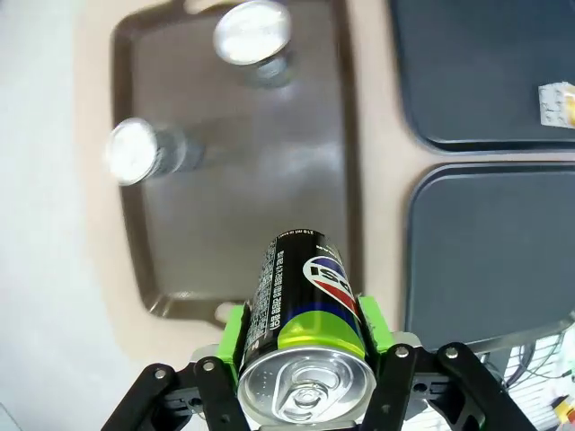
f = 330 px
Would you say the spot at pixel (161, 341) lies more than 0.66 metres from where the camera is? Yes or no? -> no
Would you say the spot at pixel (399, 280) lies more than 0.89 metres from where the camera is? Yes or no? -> no
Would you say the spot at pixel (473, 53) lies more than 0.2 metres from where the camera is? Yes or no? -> yes
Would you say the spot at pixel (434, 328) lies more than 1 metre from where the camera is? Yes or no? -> no
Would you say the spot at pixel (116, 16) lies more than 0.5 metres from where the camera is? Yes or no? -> no
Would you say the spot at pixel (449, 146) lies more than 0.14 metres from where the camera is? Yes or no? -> yes
